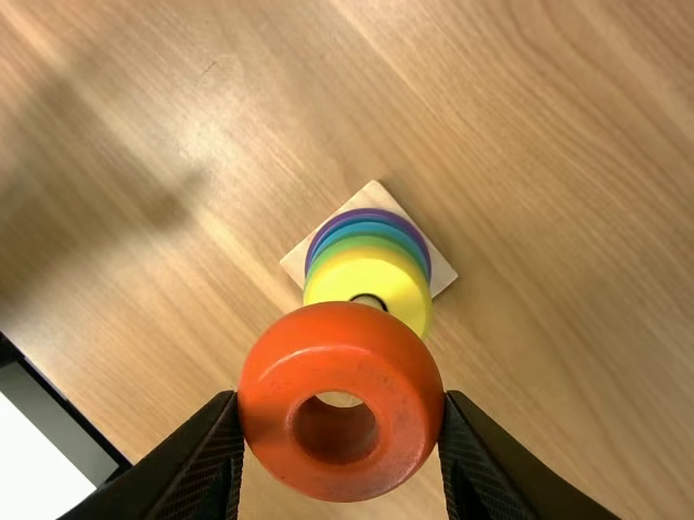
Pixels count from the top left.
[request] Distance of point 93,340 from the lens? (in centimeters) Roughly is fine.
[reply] roughly 32 cm
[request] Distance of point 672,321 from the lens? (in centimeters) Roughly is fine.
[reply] roughly 29 cm
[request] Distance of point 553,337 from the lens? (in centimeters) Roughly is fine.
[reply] roughly 29 cm
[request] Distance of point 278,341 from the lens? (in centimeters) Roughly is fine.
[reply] roughly 8 cm
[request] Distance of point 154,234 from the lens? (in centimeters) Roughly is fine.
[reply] roughly 30 cm
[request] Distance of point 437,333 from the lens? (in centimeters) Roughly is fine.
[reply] roughly 30 cm
